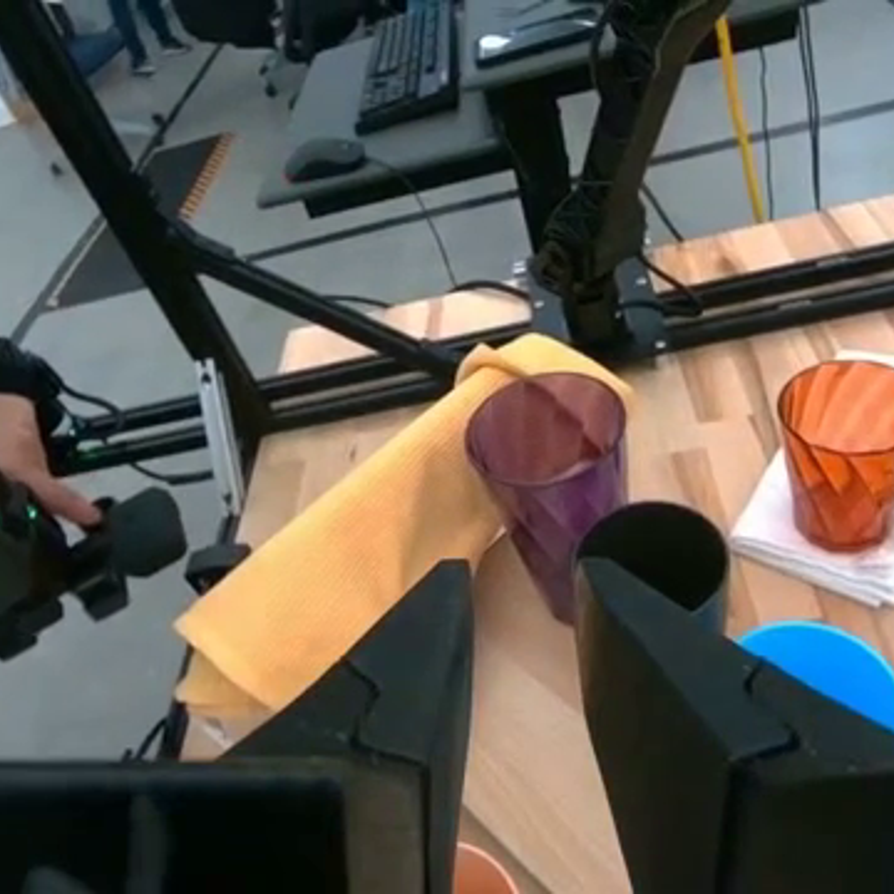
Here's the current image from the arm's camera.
Trimming the image from the bottom edge upward, which of the purple cup at column 545, row 435 or the blue mug stays visible longer?
Answer:
the purple cup
Does the right side of the frame lie nearer to the blue mug than the left side does?
Answer:
yes
Would turning the camera right swing it away from or toward the blue mug?
Answer:
toward
If objects in the photo were listed from top to bottom, which of the purple cup at column 545, row 435 or the blue mug would come later?
Answer:
the blue mug
